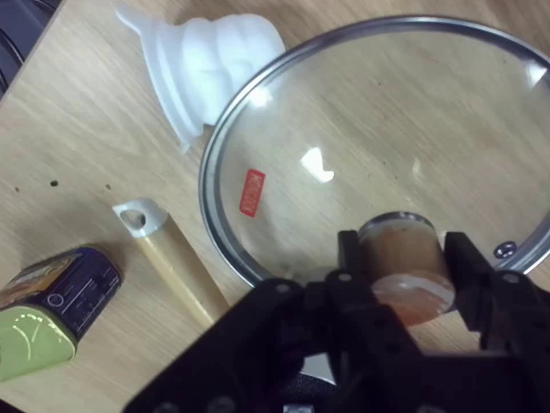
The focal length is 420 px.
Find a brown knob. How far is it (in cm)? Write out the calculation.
Position in the image: (404, 258)
Edges: (389, 213), (423, 322)
Size in pixels = sqrt((423 - 389)**2 + (322 - 213)**2) = 114 px
Real size ~ 4.5 cm
Distance = focal length * real size / size in pixels = 420 * 4.5 / 114 = 16.6 cm
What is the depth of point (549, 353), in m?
0.087
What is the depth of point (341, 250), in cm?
15.1
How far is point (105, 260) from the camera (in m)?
0.356
